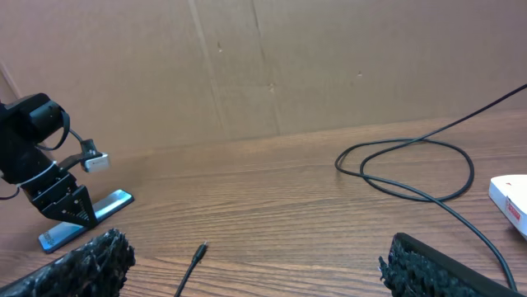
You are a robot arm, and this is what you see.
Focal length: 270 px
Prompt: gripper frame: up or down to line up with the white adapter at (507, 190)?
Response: down

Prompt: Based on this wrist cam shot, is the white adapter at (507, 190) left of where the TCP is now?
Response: no

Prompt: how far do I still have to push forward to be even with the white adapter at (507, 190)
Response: approximately 6.7 inches

